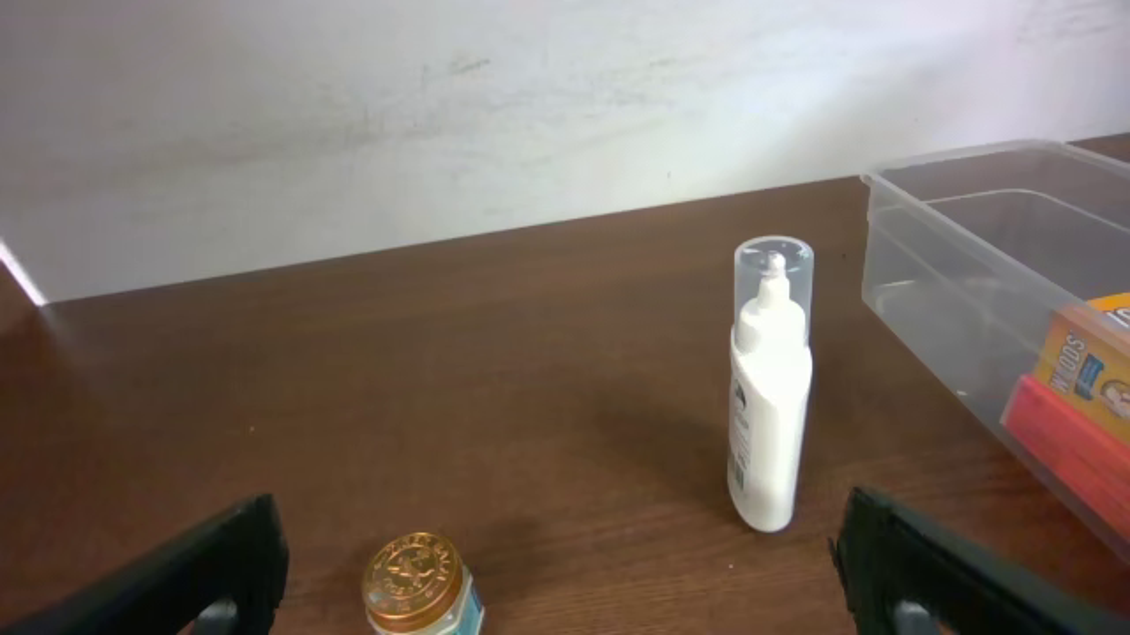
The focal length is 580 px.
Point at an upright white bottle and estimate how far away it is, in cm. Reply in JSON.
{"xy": [772, 388], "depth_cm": 22.5}
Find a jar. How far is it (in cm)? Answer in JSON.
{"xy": [421, 588], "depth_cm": 21.8}
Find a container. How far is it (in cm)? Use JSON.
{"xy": [989, 212], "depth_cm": 40.1}
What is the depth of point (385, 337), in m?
0.47
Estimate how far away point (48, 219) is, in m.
0.59
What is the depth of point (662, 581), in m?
0.26
